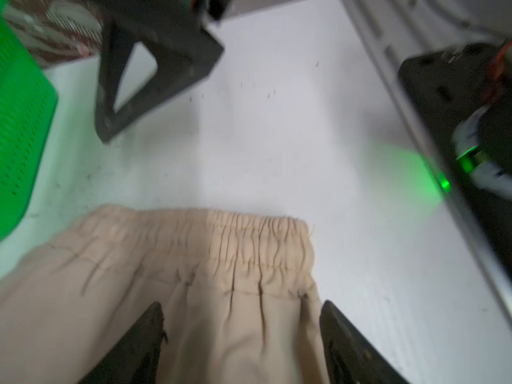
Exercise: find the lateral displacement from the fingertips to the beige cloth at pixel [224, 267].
Left by 0.8 cm
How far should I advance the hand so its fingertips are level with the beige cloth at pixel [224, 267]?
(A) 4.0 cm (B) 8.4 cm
(A)
